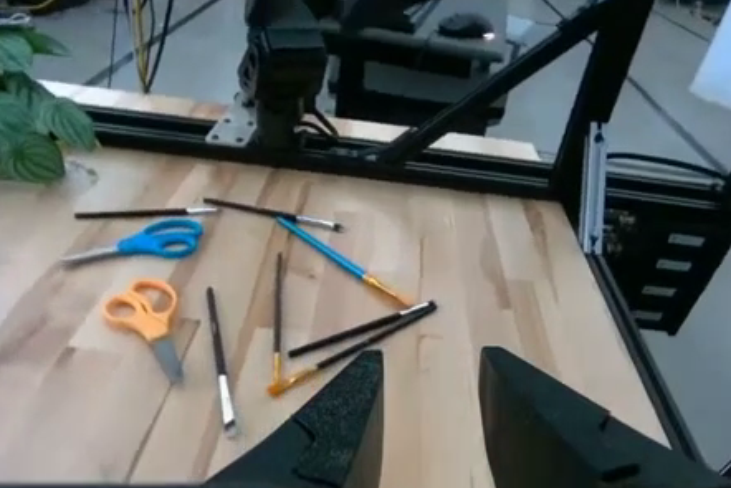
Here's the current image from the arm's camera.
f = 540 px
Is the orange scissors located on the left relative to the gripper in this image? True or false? True.
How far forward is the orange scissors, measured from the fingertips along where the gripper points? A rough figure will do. The forward distance from the fingertips along the gripper's axis to the orange scissors is 11 in.
